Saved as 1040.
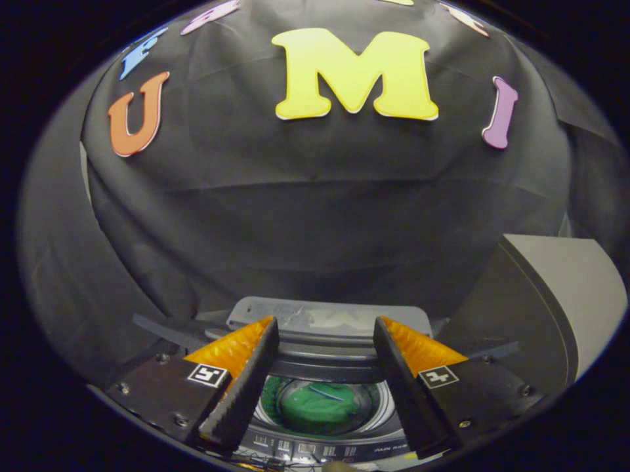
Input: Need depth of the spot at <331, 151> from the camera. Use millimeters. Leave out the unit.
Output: 437
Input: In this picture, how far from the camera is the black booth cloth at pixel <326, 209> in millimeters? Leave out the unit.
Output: 528
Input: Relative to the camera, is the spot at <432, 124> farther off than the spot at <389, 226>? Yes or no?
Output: No
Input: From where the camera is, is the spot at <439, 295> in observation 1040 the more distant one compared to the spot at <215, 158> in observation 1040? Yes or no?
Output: Yes
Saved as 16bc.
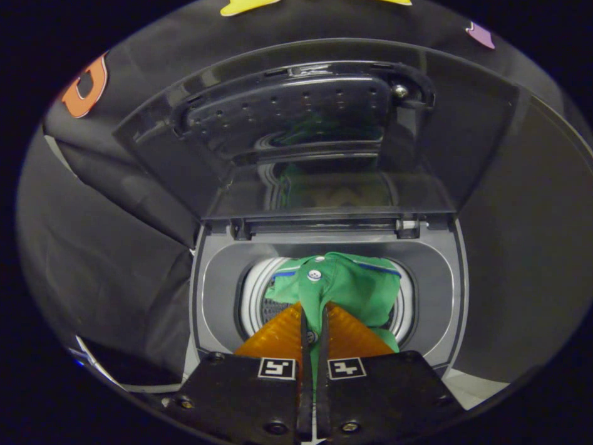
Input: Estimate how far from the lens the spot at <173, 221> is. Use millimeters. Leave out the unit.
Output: 834
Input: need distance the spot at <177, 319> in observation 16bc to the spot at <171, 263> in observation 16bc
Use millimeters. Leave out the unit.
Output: 392
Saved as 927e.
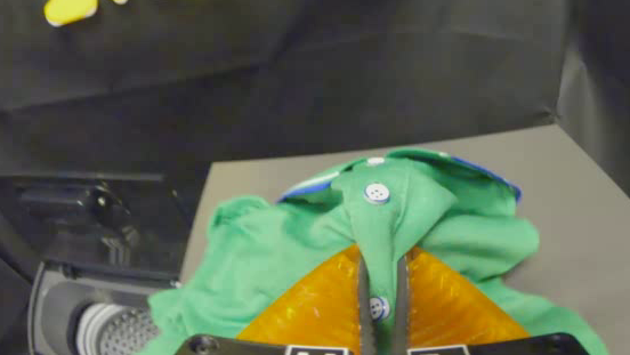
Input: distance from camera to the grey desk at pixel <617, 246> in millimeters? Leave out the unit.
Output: 210
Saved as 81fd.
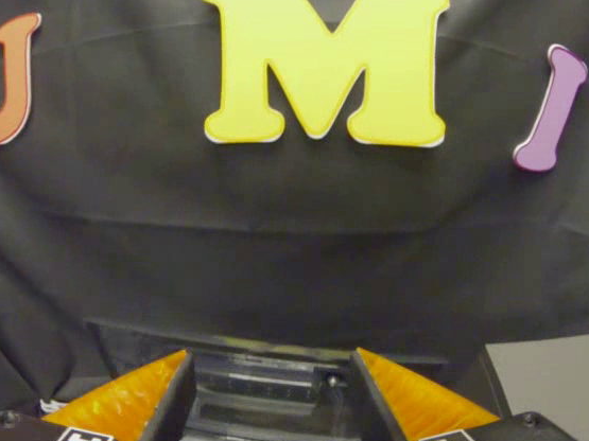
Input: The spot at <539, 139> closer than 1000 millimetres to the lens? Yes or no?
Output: Yes
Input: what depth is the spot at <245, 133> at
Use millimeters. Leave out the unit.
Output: 482
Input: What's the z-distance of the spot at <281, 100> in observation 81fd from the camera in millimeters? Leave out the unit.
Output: 462
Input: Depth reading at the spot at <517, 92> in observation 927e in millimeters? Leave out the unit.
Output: 623
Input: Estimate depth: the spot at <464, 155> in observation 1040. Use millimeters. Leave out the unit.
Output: 410
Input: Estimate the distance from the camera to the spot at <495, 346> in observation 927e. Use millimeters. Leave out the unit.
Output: 71
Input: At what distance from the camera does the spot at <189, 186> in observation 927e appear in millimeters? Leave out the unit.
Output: 825
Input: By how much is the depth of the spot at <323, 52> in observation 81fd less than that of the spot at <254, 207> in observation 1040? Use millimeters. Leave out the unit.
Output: 108
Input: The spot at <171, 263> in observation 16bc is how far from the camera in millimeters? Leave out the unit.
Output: 917
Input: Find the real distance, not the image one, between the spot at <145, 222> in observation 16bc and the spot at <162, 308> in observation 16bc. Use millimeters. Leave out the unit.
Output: 521
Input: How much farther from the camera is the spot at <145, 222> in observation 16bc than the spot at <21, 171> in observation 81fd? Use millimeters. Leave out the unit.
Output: 240
